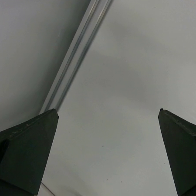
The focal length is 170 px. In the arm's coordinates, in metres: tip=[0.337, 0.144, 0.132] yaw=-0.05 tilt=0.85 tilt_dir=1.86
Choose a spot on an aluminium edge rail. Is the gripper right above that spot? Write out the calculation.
Aluminium edge rail: at (76, 52)
Going straight down, the gripper lands at: (138, 97)
Gap right in the picture: about -0.116 m
Gap up in the picture: about 0.076 m
Picture right, in the arm's axes = (cos(yaw), sin(yaw)) = (cos(-0.05), sin(-0.05)) = (0.999, -0.050)
Picture up, in the arm's axes = (-sin(yaw), cos(yaw)) = (0.050, 0.999)
Move = gap right * picture right + gap up * picture up = -0.116 * (0.999, -0.050) + 0.076 * (0.050, 0.999) = (-0.112, 0.082) m
Target = tip + move = (0.337, 0.144) + (-0.112, 0.082) = (0.225, 0.226) m
Length of the move = sqrt((-0.112)^2 + 0.082^2) = 0.139 m
Lined up (within 0.02 m)? 0.139 >= 0.02, so no
